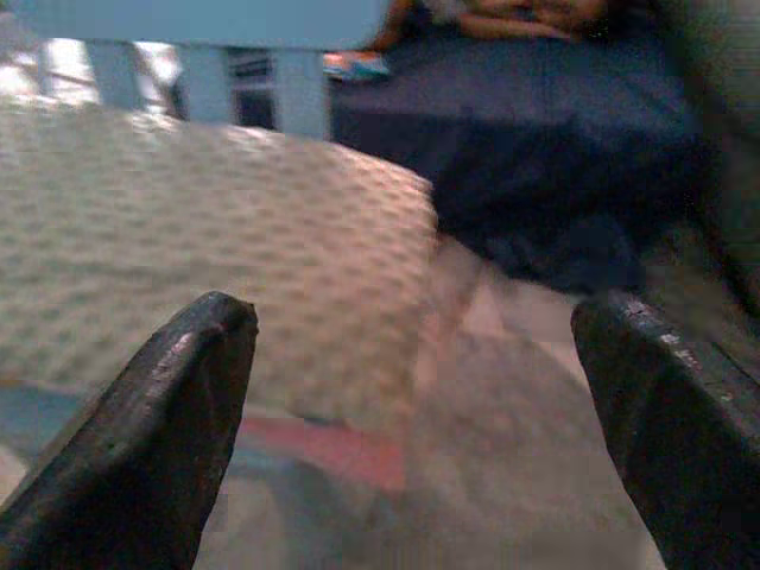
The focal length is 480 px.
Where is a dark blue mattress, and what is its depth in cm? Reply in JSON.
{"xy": [561, 151], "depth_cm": 77.7}
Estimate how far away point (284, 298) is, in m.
0.294
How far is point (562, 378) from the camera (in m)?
0.739
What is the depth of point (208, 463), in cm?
7.8
